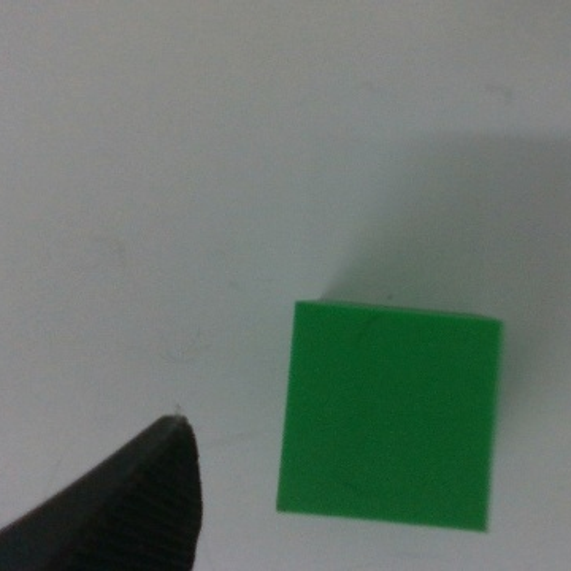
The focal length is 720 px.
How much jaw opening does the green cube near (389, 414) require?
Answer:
0.049 m.
